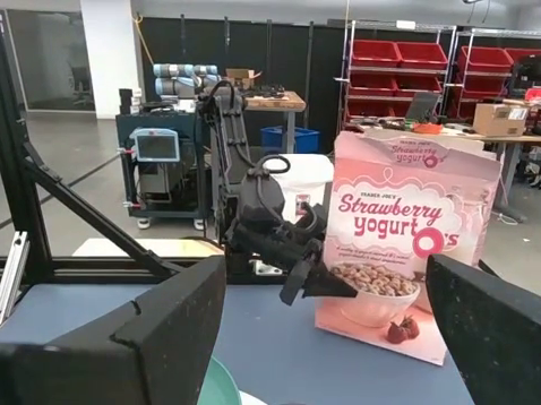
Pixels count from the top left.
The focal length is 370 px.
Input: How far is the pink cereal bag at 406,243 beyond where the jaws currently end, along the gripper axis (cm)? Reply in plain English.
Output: The forward offset of the pink cereal bag at 406,243 from the gripper's fingertips along the approach axis is 33.5 centimeters.
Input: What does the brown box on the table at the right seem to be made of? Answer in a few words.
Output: Cardboard
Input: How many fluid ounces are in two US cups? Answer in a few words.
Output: 16 fluid ounces
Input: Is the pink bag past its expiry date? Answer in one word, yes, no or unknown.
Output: Unknown
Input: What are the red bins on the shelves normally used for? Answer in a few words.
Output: Storing and sorting items
